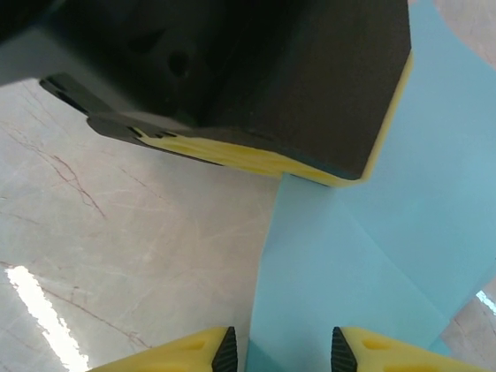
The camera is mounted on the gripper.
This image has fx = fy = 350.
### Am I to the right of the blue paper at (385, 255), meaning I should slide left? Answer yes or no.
no

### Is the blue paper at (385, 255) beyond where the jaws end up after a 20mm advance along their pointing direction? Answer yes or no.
yes

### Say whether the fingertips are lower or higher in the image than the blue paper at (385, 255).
lower

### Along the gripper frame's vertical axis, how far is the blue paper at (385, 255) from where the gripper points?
4mm up

